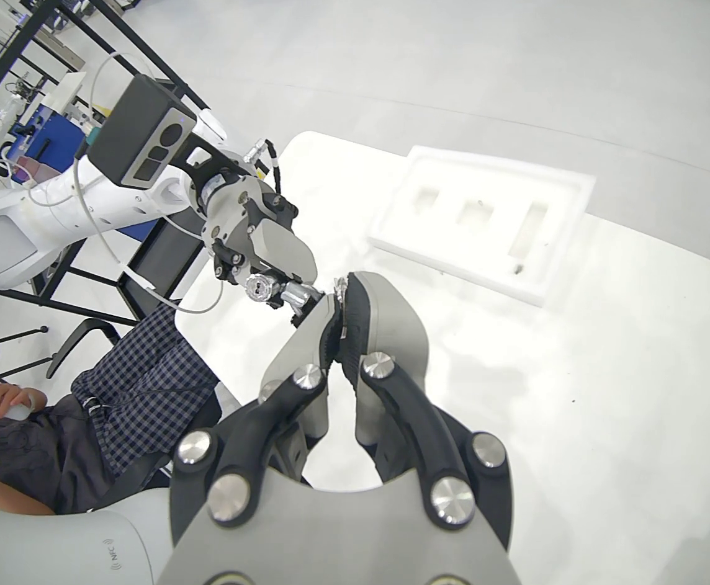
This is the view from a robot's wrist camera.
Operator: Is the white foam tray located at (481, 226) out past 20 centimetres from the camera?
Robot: yep
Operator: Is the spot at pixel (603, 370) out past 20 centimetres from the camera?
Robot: yep
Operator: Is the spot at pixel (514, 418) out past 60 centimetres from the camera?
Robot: nope
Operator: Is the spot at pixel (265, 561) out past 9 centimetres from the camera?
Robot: nope
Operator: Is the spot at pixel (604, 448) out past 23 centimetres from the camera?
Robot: yep
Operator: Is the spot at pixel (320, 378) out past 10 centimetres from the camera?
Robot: nope
